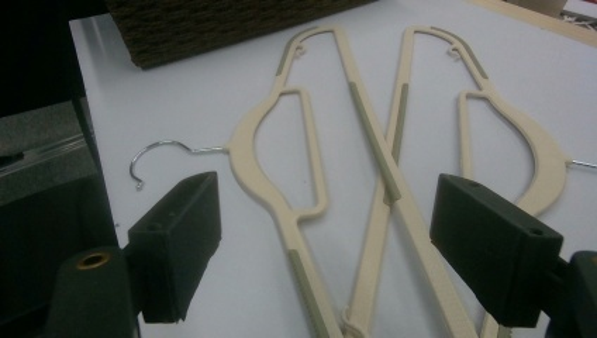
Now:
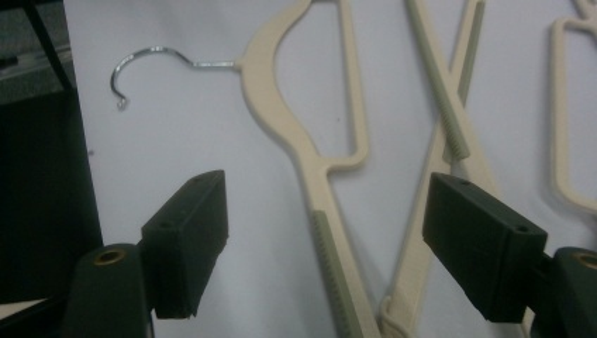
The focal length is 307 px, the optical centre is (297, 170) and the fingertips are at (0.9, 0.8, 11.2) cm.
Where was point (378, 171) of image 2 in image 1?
[336, 218]
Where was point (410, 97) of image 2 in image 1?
[357, 160]
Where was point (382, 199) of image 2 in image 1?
[340, 237]
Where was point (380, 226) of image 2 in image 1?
[340, 257]
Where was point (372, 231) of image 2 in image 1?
[334, 261]
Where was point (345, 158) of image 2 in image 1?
[310, 209]
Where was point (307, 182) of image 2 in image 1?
[283, 229]
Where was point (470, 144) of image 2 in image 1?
[401, 190]
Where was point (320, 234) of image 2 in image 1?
[294, 266]
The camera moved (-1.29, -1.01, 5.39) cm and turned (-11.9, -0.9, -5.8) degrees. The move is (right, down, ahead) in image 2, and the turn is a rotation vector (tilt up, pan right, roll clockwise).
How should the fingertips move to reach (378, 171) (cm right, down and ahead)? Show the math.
Match in image 1: (336, 218)
Lens distortion: small
With the camera's turn undone = (336, 218) rotated by (11.9, 0.9, 5.8) degrees = (339, 158)
Shift in x = 339 - 378 = -39 px
Pixels from centre = 339 - 297 = 42 px
Depth = (focal length * move right - pixels from centre * move ahead) / shift = (307 * (-1.29) - 42 * 5.39) / (-39) = (-396.03 - 226.38) / (-39) = -622.41 / (-39) = 16.0 cm
Right of the camera = (x - centre x) * depth / focal length = (378 - 297) * 16.0 / 307 = 4.2 cm
Down from the camera = (y - centre y) * depth / focal length = (171 - 170) * 16.0 / 307 = 0.1 cm
Offset = (right, down, depth) - fingertips = (4.2, 0.1, 16.0) - (0.9, 0.8, 11.2) = (3.3, -0.7, 4.8) cm
Would closing now pinch that exact spot? no
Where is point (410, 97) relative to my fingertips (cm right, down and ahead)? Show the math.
Match in image 1: (357, 160)
Lens distortion: small
With the camera's turn undone = (357, 160) rotated by (11.9, 0.9, 5.8) degrees = (368, 101)
Shift in x = 368 - 410 = -42 px
Pixels from centre = 368 - 297 = 71 px
Depth = (focal length * move right - pixels from centre * move ahead) / shift = (307 * (-1.29) - 71 * 5.39) / (-42) = (-396.03 - 382.69) / (-42) = -778.72 / (-42) = 18.5 cm
Right of the camera = (x - centre x) * depth / focal length = (410 - 297) * 18.5 / 307 = 6.8 cm
Down from the camera = (y - centre y) * depth / focal length = (97 - 170) * 18.5 / 307 = -4.4 cm
Offset = (right, down, depth) - fingertips = (6.8, -4.4, 18.5) - (0.9, 0.8, 11.2) = (5.9, -5.2, 7.3) cm
Would closing now pinch that exact spot? no
